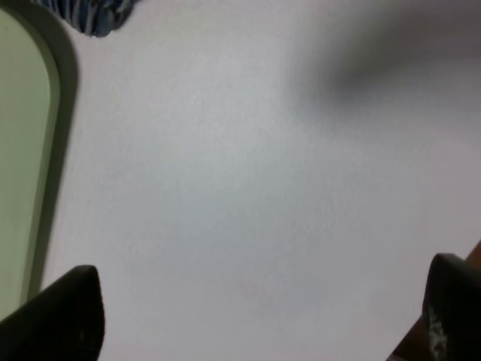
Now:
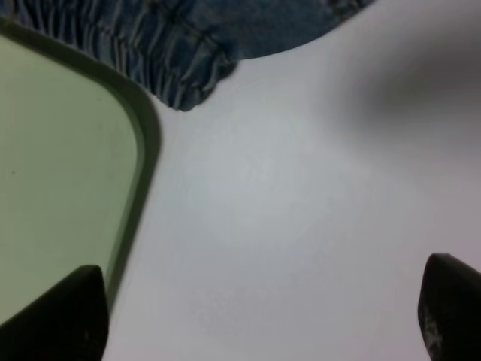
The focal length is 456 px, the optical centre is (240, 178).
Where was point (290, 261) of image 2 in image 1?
[224, 197]
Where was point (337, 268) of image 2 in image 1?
[271, 201]
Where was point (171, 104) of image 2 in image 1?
[83, 28]
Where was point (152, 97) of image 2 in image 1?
[62, 22]
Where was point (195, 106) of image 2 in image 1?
[112, 31]
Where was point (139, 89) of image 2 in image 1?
[48, 14]
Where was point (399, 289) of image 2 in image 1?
[332, 219]
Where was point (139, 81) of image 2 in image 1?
[47, 5]
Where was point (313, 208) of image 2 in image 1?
[245, 141]
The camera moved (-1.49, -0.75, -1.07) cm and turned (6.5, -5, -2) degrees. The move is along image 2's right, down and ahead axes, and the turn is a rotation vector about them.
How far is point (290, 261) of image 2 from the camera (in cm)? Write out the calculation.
In image 1: (224, 197)
Lens distortion: small
Corrected for the turn = (224, 197) rotated by (-6.5, 5, 2) degrees = (262, 249)
Disparity in x = 262 - 290 = -28 px
Pixels from centre = 262 - 240 = 22 px
Depth = (focal length * move right - pixels from centre * move ahead) / disparity = (456 * (-1.49) - 22 * (-1.07)) / (-28) = (-679.44 - (-23.54)) / (-28) = -655.9 / (-28) = 23.4 cm
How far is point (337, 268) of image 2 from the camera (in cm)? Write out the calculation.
In image 1: (271, 201)
Lens distortion: small
Corrected for the turn = (271, 201) rotated by (-6.5, 5, 2) degrees = (310, 256)
Disparity in x = 310 - 337 = -27 px
Pixels from centre = 310 - 240 = 70 px
Depth = (focal length * move right - pixels from centre * move ahead) / disparity = (456 * (-1.49) - 70 * (-1.07)) / (-27) = (-679.44 - (-74.9)) / (-27) = -604.54 / (-27) = 22.4 cm
